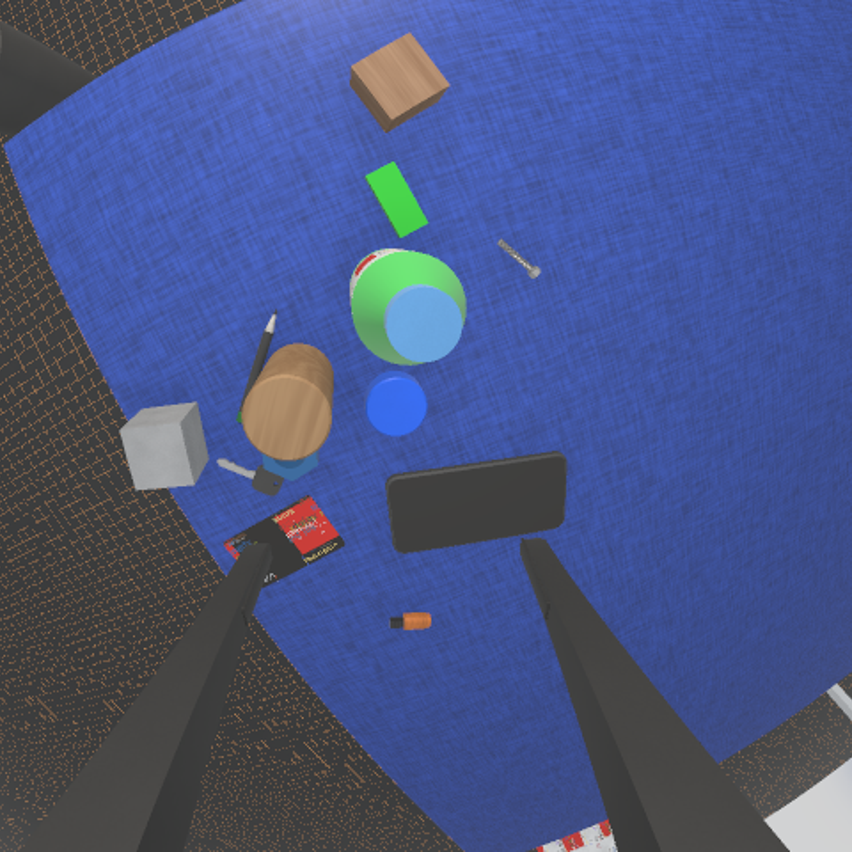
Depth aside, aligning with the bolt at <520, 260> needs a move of 0.086 metres to the right and 0.075 metres up.
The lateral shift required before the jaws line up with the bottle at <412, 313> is 0.007 metres to the right.
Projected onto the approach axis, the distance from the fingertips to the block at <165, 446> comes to 0.180 metres.
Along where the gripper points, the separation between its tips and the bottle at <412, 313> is 0.080 metres.
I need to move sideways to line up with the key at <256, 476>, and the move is 0.105 metres to the left.
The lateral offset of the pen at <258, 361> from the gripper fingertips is 0.094 metres to the left.
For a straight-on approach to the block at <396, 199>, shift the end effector 0.001 metres to the right and 0.113 metres up.
